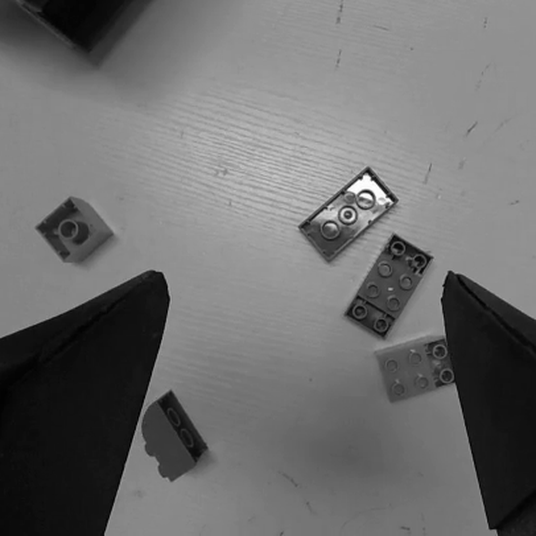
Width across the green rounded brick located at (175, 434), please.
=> 3.4 centimetres
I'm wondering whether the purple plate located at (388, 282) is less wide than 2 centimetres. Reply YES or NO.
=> NO
